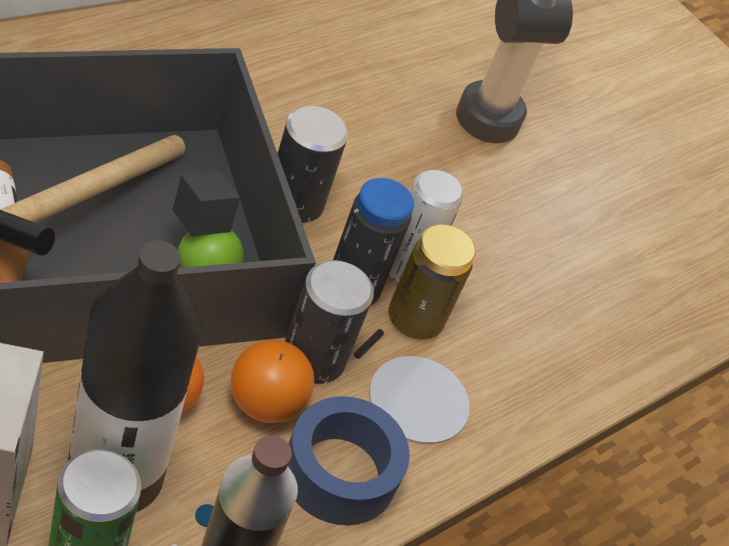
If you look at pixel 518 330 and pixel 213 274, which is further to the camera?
pixel 518 330

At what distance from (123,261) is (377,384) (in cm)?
28.8

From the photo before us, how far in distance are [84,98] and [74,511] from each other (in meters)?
0.531

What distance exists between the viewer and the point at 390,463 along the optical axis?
4.080 ft

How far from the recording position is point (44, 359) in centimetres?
127.4

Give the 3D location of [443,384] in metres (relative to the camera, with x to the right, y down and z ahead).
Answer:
(0.080, 0.114, 1.374)

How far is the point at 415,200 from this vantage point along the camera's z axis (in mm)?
1365

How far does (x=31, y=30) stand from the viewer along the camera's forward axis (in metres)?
1.560

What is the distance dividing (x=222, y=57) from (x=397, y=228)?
288mm

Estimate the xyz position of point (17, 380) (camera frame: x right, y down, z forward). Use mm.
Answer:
(-277, 86, 1075)

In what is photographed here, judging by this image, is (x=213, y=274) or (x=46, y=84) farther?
(x=46, y=84)

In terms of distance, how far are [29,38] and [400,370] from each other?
590 millimetres

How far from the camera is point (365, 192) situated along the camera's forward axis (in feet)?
4.328

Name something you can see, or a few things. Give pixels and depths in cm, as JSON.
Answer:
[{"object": "jar", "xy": [376, 230], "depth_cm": 131.7}, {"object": "coin", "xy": [203, 514], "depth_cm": 121.5}]

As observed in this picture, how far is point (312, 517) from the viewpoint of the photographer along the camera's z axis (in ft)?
4.078

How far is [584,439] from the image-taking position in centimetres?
137.9

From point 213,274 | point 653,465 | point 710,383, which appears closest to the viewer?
point 213,274

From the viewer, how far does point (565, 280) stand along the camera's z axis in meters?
1.516
